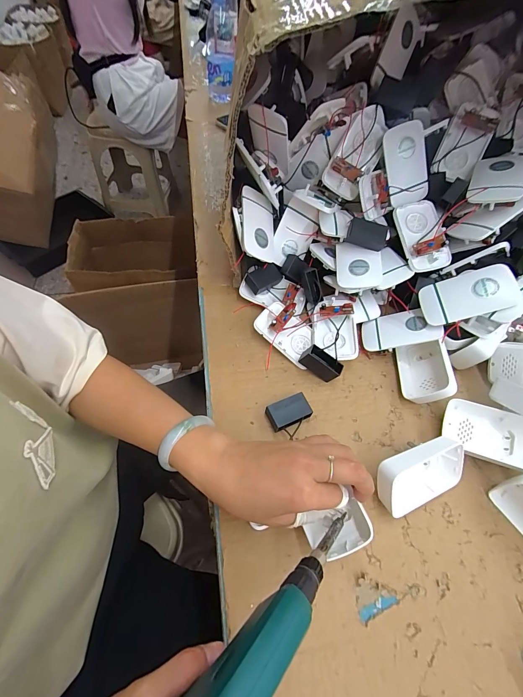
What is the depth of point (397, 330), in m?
0.41
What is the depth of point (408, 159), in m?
0.41
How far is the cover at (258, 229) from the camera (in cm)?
41.6
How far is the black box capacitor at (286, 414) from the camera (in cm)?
36.4
